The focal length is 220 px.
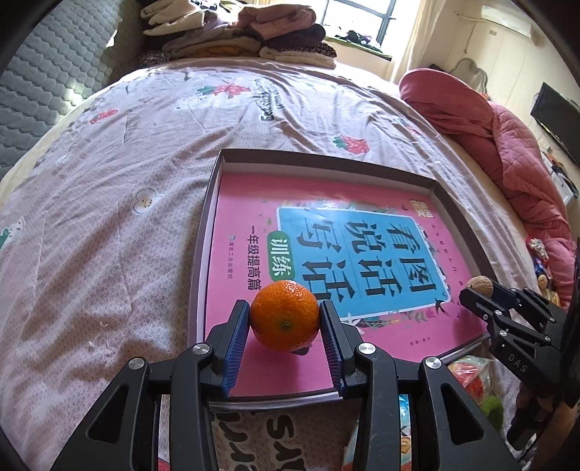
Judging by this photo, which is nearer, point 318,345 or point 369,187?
point 318,345

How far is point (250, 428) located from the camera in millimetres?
104

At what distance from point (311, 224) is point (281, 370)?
130mm

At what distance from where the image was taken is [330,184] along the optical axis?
24.8 cm

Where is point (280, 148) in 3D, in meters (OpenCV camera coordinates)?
(-0.009, -0.136, 0.282)

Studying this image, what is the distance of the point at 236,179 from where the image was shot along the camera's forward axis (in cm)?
22.5

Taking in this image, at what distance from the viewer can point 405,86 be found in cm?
60.5

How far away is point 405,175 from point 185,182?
275 mm

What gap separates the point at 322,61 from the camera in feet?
2.598

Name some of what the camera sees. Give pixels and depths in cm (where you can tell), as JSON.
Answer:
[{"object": "pink quilt", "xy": [508, 138]}, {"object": "pink book", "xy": [254, 203], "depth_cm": 21.1}, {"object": "orange tangerine", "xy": [285, 315], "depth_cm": 10.8}, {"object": "shallow dark tray", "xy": [205, 232], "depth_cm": 16.1}, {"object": "walnut", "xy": [479, 283]}]

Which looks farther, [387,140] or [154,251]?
[387,140]

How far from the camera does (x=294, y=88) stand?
437 mm

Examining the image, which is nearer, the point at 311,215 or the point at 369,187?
the point at 311,215

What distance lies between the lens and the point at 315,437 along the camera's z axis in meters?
0.104

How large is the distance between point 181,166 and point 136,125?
173 mm

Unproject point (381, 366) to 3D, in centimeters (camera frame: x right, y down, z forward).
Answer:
(3.3, 4.2, 6.6)

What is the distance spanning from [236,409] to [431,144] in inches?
24.75

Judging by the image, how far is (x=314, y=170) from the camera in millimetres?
244
